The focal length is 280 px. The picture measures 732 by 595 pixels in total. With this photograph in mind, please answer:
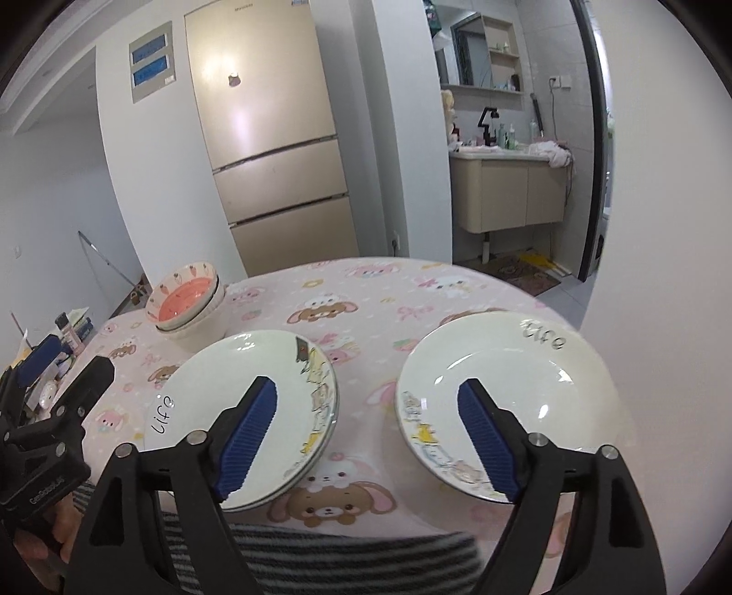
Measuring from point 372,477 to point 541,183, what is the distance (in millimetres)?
1656

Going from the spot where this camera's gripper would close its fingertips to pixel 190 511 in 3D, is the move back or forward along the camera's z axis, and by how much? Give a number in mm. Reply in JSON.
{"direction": "back", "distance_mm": 89}

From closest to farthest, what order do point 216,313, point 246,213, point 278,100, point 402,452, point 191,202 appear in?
point 402,452
point 216,313
point 278,100
point 246,213
point 191,202

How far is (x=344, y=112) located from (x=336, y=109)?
50 millimetres

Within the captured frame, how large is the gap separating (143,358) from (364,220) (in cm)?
151.2

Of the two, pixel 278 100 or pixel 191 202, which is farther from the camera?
pixel 191 202

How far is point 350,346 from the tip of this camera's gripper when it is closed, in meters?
0.195

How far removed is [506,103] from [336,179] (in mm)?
1364

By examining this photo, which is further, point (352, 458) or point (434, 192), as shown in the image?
point (434, 192)

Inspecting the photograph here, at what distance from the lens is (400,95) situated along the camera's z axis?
0.937m

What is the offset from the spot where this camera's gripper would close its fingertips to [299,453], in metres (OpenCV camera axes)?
(-0.052, 0.080, 0.067)

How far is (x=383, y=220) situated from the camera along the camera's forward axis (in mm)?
1712

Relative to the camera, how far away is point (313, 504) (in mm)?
173

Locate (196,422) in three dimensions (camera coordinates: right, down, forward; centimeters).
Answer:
(-17.7, 12.3, 23.8)

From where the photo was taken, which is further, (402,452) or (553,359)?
(553,359)

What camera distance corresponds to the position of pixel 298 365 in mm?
274

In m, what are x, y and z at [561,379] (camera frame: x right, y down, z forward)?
(0.196, 0.073, 0.223)

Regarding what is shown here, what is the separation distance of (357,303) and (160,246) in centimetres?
176.6

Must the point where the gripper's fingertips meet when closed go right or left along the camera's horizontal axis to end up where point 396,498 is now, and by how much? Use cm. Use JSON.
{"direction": "right", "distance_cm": 2.2}

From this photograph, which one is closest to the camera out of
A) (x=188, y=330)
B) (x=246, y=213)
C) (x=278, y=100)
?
(x=188, y=330)

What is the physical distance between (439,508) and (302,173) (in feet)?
3.643

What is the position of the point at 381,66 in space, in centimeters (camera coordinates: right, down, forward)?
(7.3, -103.7, 89.0)

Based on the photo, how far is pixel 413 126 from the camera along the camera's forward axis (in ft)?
3.351

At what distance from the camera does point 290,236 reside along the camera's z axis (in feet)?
3.694

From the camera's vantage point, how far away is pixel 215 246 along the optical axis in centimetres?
157.6

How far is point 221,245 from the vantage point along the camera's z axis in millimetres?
1580

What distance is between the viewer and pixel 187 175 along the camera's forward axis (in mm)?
1286
